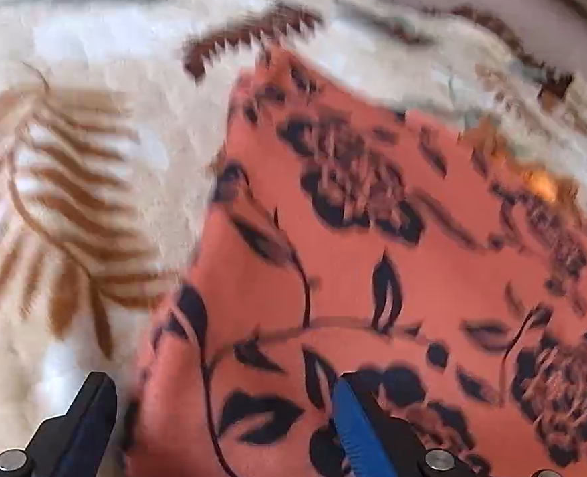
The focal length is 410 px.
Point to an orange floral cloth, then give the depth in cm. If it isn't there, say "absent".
(410, 282), 17cm
